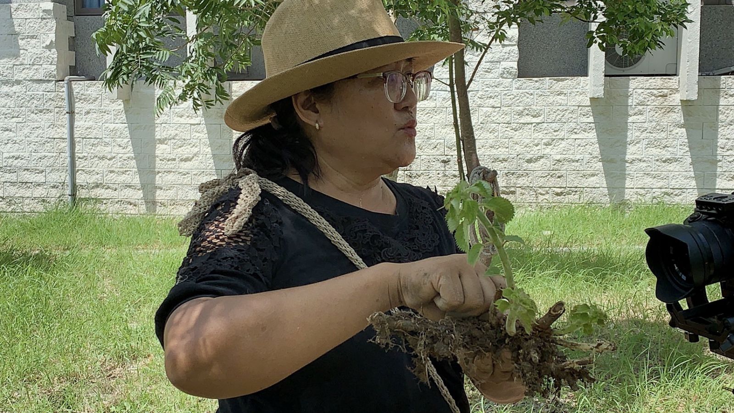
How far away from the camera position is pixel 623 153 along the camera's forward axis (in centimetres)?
810

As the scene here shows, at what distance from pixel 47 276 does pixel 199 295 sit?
4579 mm

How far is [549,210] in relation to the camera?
8.12 metres

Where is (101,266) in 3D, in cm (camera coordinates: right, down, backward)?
(-214, 49, -602)

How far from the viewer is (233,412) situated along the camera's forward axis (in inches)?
66.5

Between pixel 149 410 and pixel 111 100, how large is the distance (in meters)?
5.80

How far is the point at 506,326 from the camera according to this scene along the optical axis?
1.36 m

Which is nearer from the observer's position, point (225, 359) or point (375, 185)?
point (225, 359)

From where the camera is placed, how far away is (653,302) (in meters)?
4.78

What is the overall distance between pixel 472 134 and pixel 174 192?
4.79 metres

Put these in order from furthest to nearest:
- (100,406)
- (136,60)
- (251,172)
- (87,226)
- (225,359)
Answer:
(87,226) > (136,60) > (100,406) > (251,172) > (225,359)

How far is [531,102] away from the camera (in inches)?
320

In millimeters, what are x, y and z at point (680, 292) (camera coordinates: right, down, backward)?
(759, 208, -1803)

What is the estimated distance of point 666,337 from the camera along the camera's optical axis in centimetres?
418

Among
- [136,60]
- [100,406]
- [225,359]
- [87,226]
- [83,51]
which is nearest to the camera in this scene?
[225,359]

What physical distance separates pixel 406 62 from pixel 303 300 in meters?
0.80

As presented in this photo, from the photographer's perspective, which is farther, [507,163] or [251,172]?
[507,163]

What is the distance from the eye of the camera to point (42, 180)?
29.1ft

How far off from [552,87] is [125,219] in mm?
4954

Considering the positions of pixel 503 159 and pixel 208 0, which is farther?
pixel 503 159

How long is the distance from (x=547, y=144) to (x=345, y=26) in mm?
6684

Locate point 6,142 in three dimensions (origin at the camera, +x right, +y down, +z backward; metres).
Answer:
(-4.28, -0.77, -8.84)

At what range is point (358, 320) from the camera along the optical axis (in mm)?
1395
